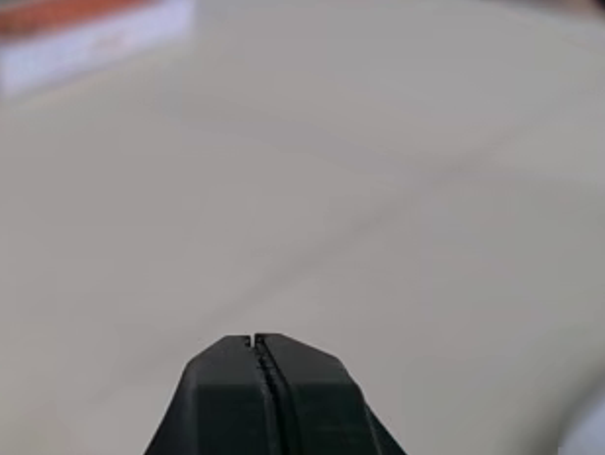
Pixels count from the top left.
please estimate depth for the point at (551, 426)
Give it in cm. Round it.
24 cm, roughly.
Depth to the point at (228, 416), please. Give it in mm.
It's about 70 mm away.
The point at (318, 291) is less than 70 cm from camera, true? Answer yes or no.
yes
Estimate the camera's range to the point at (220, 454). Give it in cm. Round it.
Around 7 cm.
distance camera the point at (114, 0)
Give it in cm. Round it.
It's 53 cm away.
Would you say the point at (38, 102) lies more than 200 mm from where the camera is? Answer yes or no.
yes
